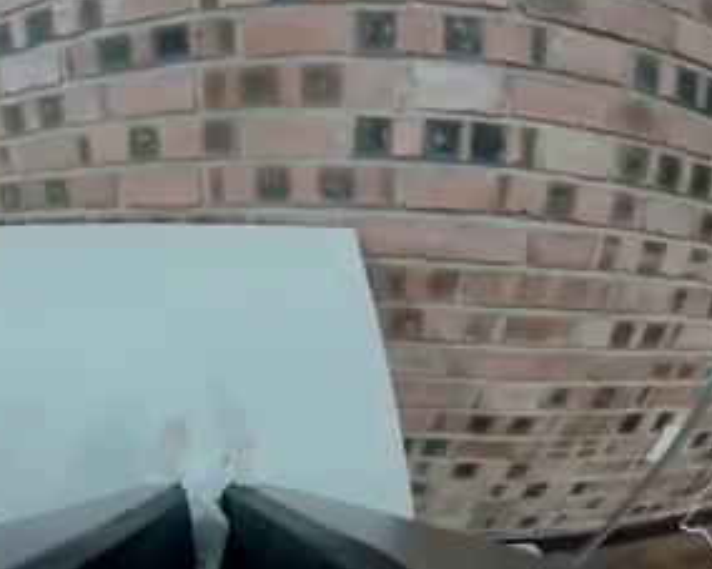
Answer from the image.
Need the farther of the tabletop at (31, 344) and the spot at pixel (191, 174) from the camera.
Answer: spot at pixel (191, 174)
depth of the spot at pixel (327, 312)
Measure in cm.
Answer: 27.8
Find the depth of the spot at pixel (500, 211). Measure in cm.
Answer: 49.8
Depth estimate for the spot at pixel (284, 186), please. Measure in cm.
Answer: 45.9
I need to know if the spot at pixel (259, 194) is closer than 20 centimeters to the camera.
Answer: no
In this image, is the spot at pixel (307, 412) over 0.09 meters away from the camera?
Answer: yes
